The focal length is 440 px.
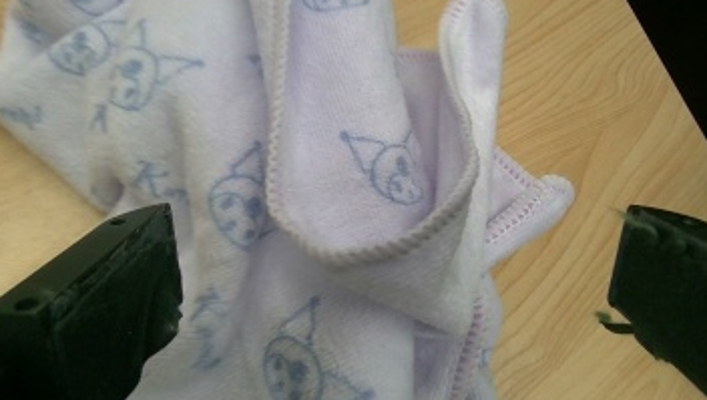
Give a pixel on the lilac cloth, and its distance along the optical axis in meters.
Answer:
(326, 171), 0.109 meters

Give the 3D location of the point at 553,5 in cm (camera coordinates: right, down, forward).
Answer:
(12.5, -12.2, 27.5)

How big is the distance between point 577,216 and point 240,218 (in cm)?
20.4

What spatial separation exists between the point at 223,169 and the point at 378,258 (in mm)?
54

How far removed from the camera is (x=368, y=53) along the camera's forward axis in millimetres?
117

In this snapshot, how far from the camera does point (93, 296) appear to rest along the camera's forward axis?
61mm

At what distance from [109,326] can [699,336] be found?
94mm

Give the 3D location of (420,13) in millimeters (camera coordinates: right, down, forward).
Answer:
(36, -100, 235)

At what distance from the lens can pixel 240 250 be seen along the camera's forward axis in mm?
112

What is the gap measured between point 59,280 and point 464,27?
0.131 meters

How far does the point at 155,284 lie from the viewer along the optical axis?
78 millimetres

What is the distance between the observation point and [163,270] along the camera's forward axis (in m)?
0.080

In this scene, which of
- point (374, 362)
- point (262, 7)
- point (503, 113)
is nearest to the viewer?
point (374, 362)

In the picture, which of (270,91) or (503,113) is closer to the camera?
(270,91)

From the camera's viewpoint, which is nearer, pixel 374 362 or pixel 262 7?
pixel 374 362

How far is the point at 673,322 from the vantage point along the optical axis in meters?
0.076

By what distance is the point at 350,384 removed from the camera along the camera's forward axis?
0.307 ft

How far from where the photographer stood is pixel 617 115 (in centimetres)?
27.5
